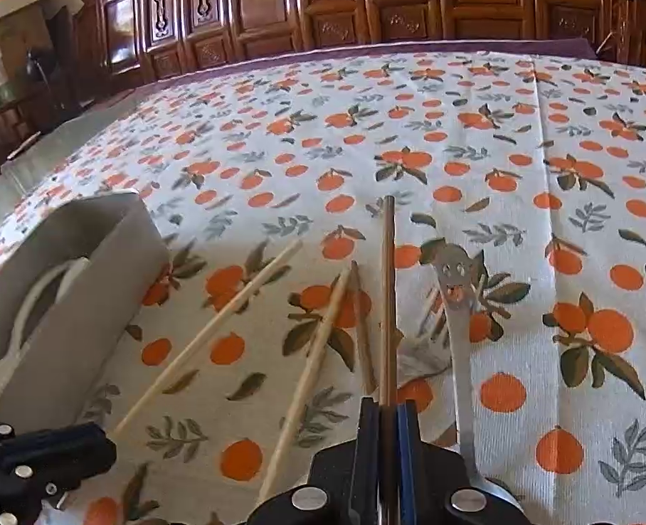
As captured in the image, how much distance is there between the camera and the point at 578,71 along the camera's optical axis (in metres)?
0.470

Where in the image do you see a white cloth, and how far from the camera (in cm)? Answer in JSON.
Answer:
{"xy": [638, 223], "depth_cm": 23.2}

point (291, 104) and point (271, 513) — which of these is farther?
point (291, 104)

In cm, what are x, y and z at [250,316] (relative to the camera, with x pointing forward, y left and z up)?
(24.7, 4.1, -3.0)

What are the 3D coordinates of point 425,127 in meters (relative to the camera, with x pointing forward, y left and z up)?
(0.388, -0.092, 0.127)

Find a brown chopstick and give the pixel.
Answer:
(388, 294)

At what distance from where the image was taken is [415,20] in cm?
112.5

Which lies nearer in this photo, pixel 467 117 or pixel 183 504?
pixel 183 504

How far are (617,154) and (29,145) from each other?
183.3 centimetres

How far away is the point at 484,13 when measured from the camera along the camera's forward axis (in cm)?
103.3

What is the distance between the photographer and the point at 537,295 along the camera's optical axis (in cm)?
20.8

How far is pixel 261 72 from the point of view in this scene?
699mm

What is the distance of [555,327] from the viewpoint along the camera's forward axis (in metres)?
0.190

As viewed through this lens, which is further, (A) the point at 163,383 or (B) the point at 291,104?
(B) the point at 291,104

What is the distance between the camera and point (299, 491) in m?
0.077

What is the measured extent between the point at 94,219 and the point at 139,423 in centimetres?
19.4

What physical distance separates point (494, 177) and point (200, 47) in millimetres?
1482

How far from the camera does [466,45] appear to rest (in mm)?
1017

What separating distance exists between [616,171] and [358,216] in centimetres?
20.5
